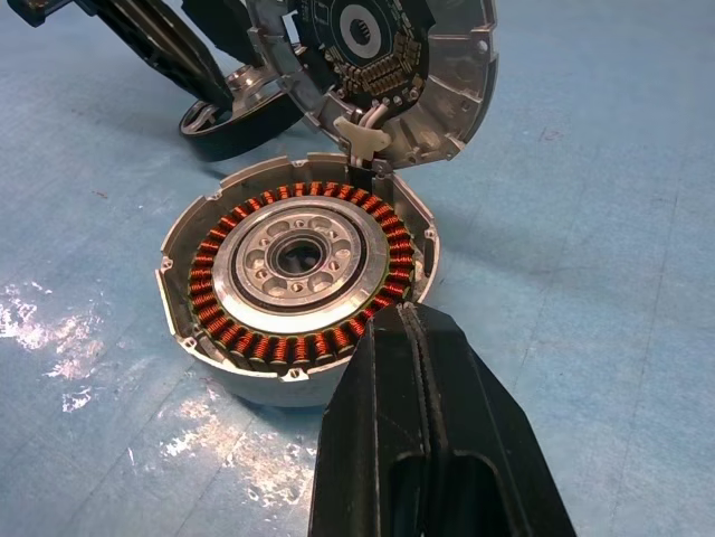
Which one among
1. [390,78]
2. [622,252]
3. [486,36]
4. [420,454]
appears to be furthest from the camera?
[622,252]

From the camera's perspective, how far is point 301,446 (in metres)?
0.150

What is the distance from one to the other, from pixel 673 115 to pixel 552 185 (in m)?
0.087

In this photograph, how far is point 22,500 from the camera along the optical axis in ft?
0.484

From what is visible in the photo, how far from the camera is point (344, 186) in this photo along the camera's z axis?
0.182 metres

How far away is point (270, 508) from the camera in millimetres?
139

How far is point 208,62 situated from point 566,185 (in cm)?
18.3

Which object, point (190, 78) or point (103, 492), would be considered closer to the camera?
point (103, 492)

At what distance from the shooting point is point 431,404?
0.066 meters

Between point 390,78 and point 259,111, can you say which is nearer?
point 390,78

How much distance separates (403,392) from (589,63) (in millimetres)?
281

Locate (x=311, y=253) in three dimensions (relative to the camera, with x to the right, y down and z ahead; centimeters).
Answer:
(-1.5, -0.6, 16.7)

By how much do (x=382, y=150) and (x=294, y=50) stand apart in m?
0.049

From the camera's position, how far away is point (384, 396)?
67 millimetres

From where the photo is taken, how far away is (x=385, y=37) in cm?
13.6

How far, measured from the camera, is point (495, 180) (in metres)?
0.215

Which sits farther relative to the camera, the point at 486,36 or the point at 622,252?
the point at 622,252

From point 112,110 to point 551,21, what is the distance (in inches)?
11.95

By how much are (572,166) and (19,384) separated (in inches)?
10.32

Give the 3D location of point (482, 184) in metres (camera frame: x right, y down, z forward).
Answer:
(0.064, -0.041, 0.214)

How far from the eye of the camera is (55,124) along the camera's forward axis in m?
0.284

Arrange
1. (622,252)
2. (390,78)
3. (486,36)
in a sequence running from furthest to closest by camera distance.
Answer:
(622,252) > (390,78) > (486,36)

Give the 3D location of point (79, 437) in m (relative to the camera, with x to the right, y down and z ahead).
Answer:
(-0.098, 0.061, 0.158)
